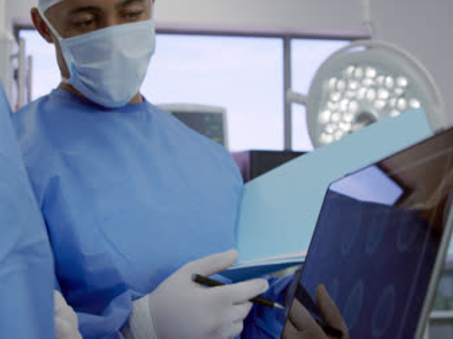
**What distance is there between the surgical mask at pixel (109, 61) and the stylus pen at pixel (221, 284), in inches? Round it.**
16 inches

**Do you know how wide the surgical mask at pixel (109, 61) is, in inches? Round it.**
6 inches

**What would the stylus pen at pixel (221, 284) measure tip to tip, in inches? Round it.**
5 inches

**Of the surgical mask at pixel (109, 61) and the stylus pen at pixel (221, 284), which sits deeper in the scene?**
the surgical mask

